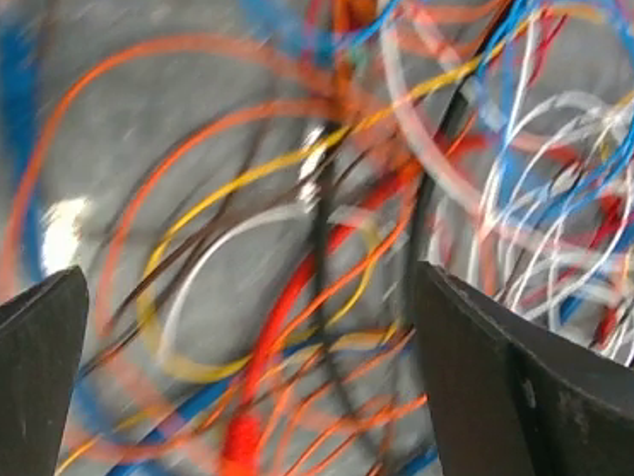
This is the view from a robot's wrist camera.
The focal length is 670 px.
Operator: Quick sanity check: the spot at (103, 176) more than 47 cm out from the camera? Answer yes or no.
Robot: no
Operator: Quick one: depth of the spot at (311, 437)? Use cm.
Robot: approximately 27.5 cm
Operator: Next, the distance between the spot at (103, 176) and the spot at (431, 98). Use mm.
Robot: approximately 120 mm
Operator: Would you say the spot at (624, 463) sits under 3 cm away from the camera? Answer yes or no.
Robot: no
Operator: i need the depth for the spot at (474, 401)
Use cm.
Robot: approximately 11.1 cm
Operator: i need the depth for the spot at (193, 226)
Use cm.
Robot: approximately 21.6 cm
